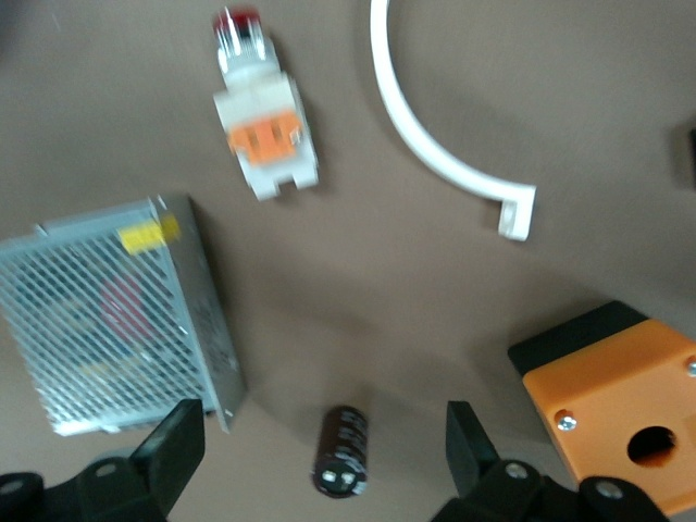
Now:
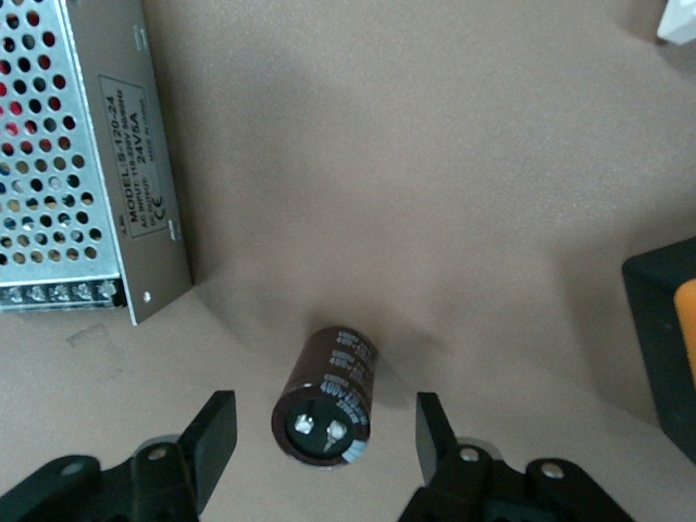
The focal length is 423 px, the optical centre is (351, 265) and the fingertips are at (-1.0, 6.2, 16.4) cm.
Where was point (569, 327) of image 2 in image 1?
[484, 388]
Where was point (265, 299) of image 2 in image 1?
[294, 393]
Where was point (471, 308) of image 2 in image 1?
[423, 382]
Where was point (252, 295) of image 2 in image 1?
[285, 392]
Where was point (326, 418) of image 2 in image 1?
[340, 471]
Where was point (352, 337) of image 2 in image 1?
[351, 414]
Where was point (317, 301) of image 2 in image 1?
[326, 389]
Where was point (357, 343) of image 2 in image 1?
[354, 417]
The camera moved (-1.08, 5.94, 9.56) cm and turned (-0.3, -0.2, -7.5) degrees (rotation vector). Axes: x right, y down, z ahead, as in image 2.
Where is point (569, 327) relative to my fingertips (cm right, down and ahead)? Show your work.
Same point in image 1: (484, 388)
Lens distortion: small
Without the rotation = (484, 388) rotated by (0.3, 0.2, 7.5) degrees = (468, 402)
Parallax in x = 468 - 569 = -101 px
Pixels from centre = 468 - 351 = 117 px
Depth = (focal length × move right - pixels from centre × move ahead) / parallax = (423 × (-1.08) - 117 × 9.56) / (-101) = (-456.84 - 1118.52) / (-101) = -1575.36 / (-101) = 15.6 cm
Right of the camera = (x - centre x) × depth / focal length = (569 - 351) × 15.6 / 423 = 8.0 cm
Down from the camera = (y - centre y) × depth / focal length = (327 - 265) × 15.6 / 423 = 2.3 cm
From the fingertips = (right, down, depth) - fingertips = (8.0, 2.3, 15.6) - (-1.0, 6.2, 16.4) = (9.0, -3.9, -0.8) cm
Is that point where the fingertips would close? no
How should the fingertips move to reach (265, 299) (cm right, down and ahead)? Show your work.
Same point in image 1: (294, 393)
Lens distortion: small
Without the rotation = (294, 393) rotated by (0.3, 0.2, 7.5) degrees = (280, 382)
Parallax in y = 382 - 299 = 83 px
Pixels from centre = 382 - 265 = 117 px
Depth = (focal length × move down - pixels from centre × move ahead) / parallax = (423 × 5.94 - 117 × 9.56) / 83 = (2512.62 - 1118.52) / 83 = 1394.1 / 83 = 16.8 cm
Right of the camera = (x - centre x) × depth / focal length = (265 - 351) × 16.8 / 423 = -3.4 cm
Down from the camera = (y - centre y) × depth / focal length = (299 - 265) × 16.8 / 423 = 1.4 cm
From the fingertips = (right, down, depth) - fingertips = (-3.4, 1.4, 16.8) - (-1.0, 6.2, 16.4) = (-2.4, -4.8, 0.4) cm
Is that point where the fingertips would close? no
